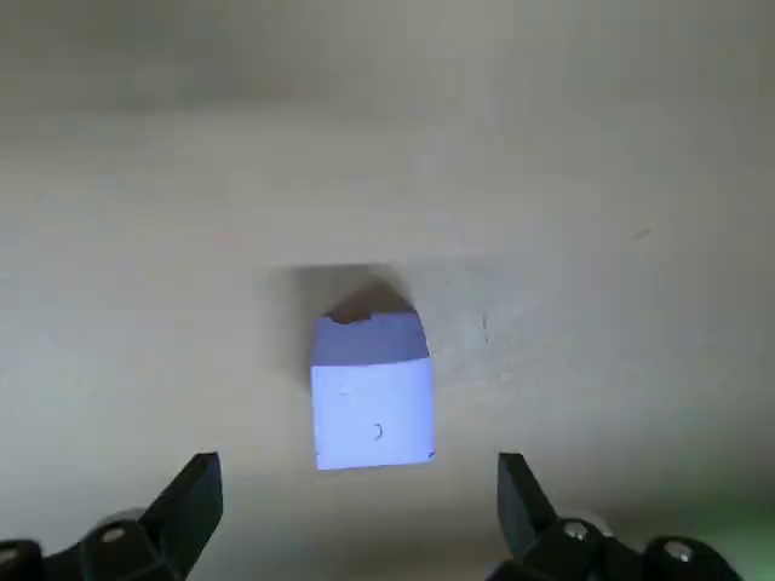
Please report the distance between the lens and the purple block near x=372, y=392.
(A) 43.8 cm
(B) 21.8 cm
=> B
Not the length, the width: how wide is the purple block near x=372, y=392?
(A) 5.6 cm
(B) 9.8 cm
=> A
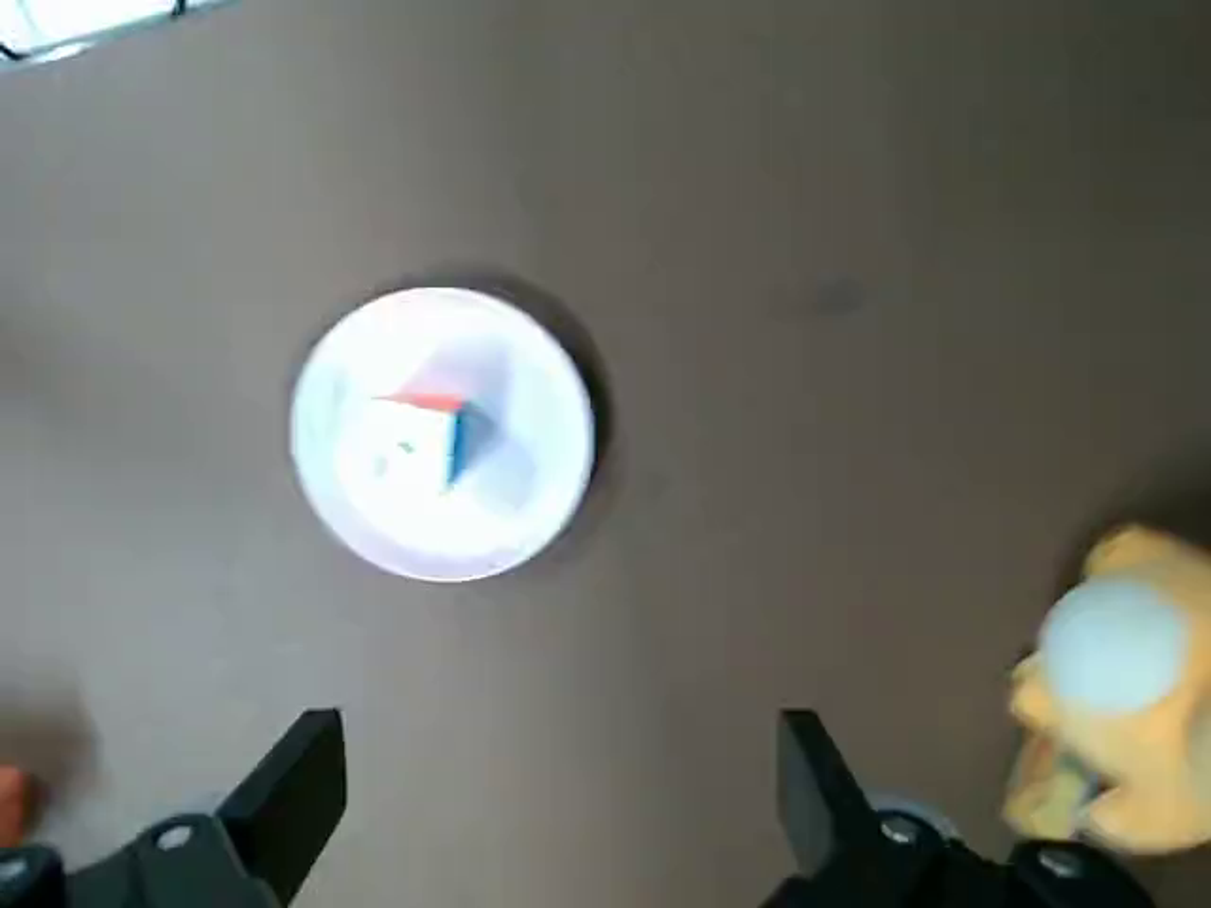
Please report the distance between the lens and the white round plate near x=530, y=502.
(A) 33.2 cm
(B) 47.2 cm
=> B
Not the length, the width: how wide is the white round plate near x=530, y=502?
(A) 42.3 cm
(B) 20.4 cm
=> B
